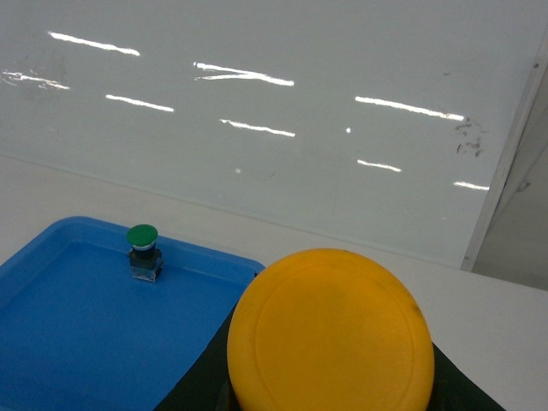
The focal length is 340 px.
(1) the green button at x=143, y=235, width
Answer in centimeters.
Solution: 3.7 centimeters
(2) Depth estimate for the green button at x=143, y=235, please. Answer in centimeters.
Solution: 43.1 centimeters
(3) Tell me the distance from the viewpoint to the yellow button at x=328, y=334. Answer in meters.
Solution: 0.067 meters
